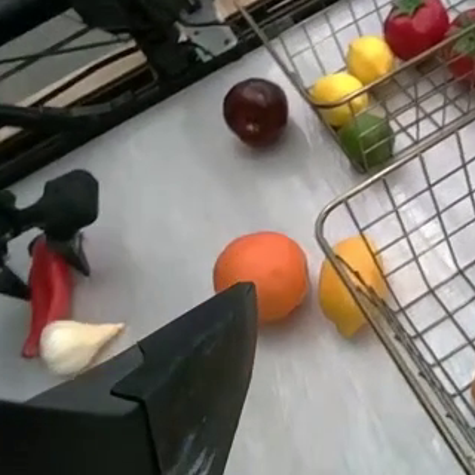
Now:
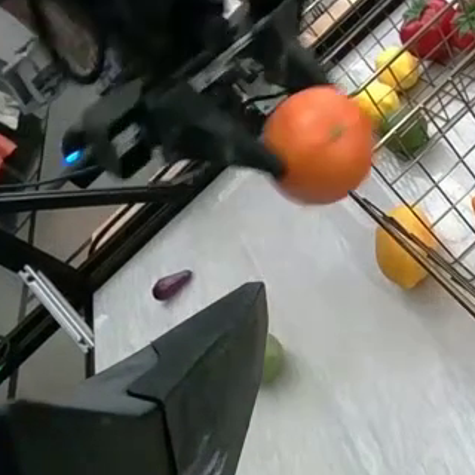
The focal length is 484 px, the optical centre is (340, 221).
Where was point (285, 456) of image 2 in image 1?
out of view
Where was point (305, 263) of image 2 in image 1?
hidden
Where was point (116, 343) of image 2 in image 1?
out of view
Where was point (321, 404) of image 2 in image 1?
hidden
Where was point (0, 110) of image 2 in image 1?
out of view
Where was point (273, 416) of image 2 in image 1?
hidden
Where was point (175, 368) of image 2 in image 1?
on the gripper
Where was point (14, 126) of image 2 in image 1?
out of view
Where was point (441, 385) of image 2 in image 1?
[363, 448]
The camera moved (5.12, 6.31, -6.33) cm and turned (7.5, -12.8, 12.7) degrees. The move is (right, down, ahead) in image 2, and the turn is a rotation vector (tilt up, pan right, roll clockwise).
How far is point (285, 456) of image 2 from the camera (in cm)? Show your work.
In image 1: out of view, so can't triangulate
Estimated depth: about 40.4 cm
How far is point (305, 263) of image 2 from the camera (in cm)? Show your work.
In image 1: hidden, so can't triangulate
Estimated depth: about 52.3 cm
